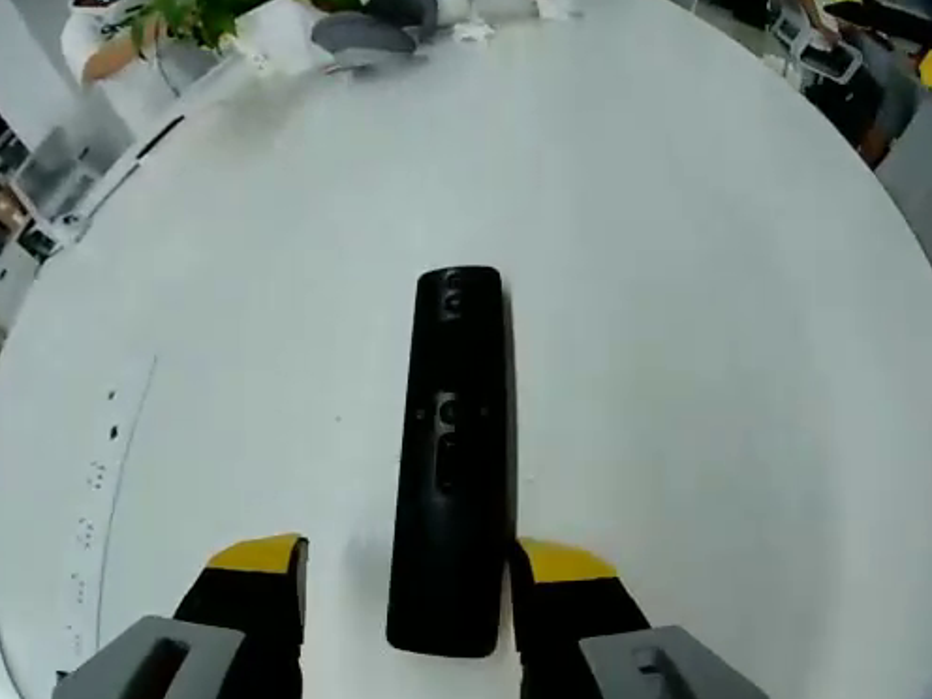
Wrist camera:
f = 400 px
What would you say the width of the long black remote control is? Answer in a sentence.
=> The estimated width of the long black remote control is 37 mm.
